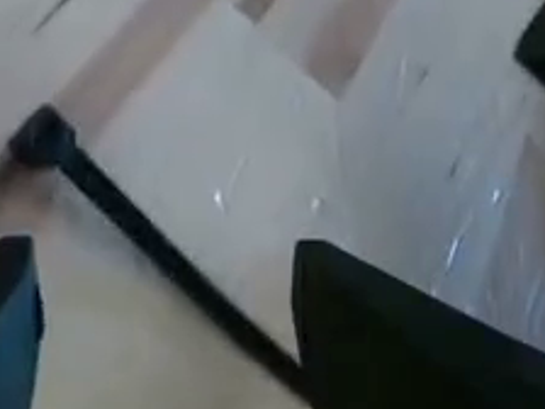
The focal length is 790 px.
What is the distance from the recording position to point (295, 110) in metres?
0.151

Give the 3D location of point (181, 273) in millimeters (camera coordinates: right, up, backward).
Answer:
(-14, -11, -123)

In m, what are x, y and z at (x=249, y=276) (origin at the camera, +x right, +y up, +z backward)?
(-0.004, -0.012, -0.132)

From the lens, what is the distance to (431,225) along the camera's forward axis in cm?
16.4

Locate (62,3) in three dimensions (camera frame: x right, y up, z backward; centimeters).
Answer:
(-3.5, 3.3, -12.5)

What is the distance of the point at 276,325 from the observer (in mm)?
133

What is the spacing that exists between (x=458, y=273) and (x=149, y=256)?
6.9 centimetres

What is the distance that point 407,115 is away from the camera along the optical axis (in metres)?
0.171

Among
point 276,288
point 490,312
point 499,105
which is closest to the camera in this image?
point 276,288

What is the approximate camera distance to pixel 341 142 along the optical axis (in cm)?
15.6

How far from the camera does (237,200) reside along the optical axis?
0.136 meters

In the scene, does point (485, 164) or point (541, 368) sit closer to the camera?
point (541, 368)

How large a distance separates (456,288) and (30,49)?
0.093m

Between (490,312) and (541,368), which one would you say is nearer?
(541,368)

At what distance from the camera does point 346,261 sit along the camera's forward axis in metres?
0.102

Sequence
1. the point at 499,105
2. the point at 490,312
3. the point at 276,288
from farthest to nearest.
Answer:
the point at 499,105 → the point at 490,312 → the point at 276,288

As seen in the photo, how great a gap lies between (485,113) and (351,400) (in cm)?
11.0

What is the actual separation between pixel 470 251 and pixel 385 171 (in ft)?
0.079

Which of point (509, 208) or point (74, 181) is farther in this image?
point (509, 208)

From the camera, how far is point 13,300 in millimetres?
80

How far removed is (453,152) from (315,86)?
0.037 metres

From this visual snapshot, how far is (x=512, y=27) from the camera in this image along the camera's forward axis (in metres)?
0.206
